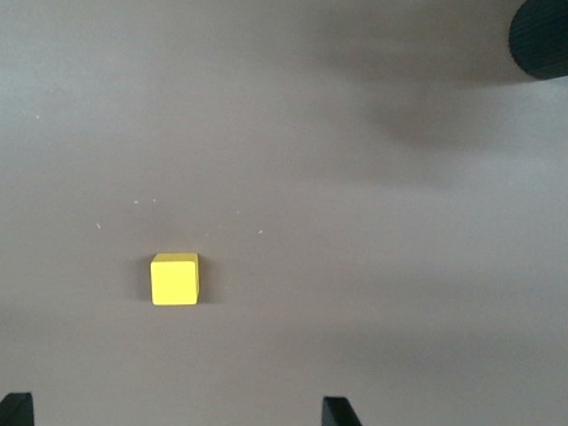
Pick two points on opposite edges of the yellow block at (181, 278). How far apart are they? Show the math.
Real span ≈ 5.2 cm
Opposite edges: (151, 278), (198, 278)
Apparent span = 198 - 151 = 47 px
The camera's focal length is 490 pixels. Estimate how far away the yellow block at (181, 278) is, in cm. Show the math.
Distance = focal length · real span / apparent span = 490 · 5.2 / 47 = 54.2 cm
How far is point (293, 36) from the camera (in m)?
0.548
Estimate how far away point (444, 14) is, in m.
0.541
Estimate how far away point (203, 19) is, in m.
0.547
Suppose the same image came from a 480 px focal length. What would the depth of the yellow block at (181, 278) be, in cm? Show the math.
Distance = focal length · real span / apparent span = 480 · 5.2 / 47 = 53.1 cm
